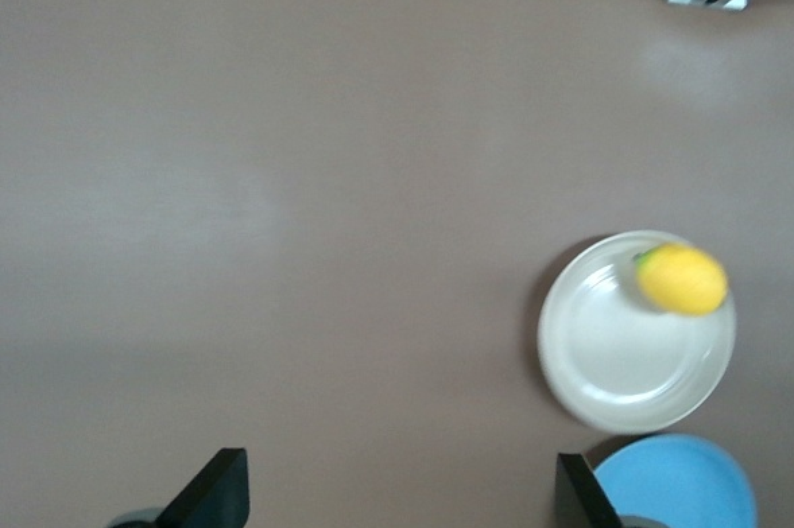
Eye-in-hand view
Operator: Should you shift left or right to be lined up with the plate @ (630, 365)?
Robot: Right.
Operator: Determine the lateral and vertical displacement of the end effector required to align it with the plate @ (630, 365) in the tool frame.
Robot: 205mm to the right; 55mm down.
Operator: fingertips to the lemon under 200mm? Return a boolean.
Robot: False
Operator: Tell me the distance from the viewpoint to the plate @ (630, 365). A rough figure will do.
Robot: 523mm.
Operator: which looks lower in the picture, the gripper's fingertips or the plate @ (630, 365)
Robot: The gripper's fingertips.
